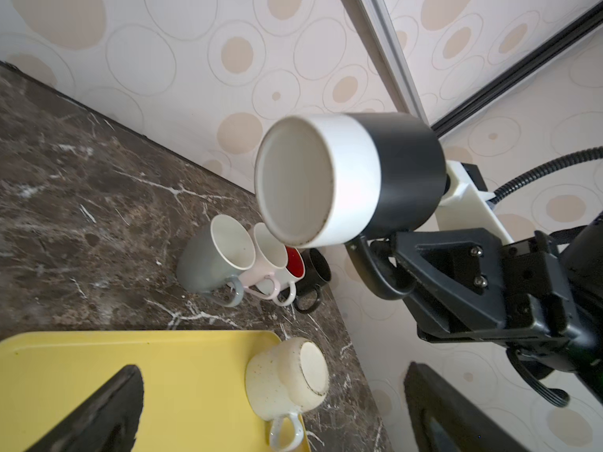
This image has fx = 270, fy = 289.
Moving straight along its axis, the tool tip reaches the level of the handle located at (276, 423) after 0.152 metres.
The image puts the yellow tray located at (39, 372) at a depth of 0.227 metres.
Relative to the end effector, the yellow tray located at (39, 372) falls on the left.
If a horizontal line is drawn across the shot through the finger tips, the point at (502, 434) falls below it.
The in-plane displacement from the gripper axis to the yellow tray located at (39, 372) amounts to 0.200 metres left and 0.116 metres down.
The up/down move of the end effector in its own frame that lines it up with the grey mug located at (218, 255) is 0.087 metres down.
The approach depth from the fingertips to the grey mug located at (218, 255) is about 0.224 metres.
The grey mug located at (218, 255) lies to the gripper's left.
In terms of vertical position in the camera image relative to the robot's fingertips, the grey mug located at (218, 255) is further up.
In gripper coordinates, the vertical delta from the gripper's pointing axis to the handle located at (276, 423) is 0.294 metres down.
